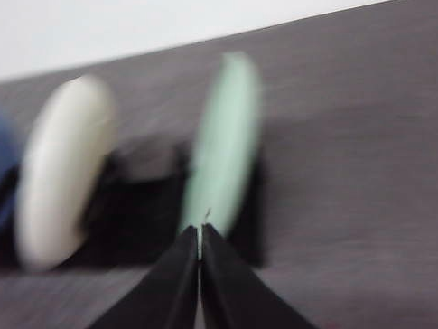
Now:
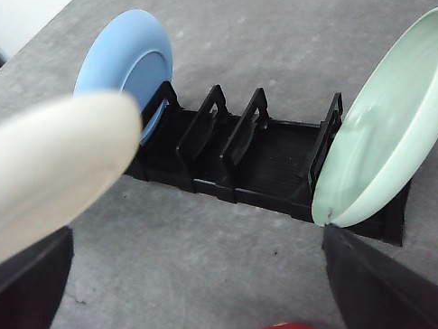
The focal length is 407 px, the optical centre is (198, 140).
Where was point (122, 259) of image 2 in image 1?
out of view
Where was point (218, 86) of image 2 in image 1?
hidden
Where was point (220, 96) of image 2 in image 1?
hidden
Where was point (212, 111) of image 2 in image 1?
hidden
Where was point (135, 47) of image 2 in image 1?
out of view
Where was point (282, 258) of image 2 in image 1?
hidden
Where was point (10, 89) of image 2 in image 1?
out of view
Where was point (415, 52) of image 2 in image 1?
[229, 94]
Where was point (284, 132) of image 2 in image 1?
[143, 194]
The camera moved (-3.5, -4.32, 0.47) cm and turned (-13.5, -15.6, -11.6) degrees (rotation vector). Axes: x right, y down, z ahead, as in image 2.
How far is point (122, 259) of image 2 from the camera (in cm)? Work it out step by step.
In image 1: out of view, so can't triangulate
Depth ~ 46.3 cm
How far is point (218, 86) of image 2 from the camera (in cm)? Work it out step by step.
In image 1: hidden, so can't triangulate
Depth ~ 49.5 cm
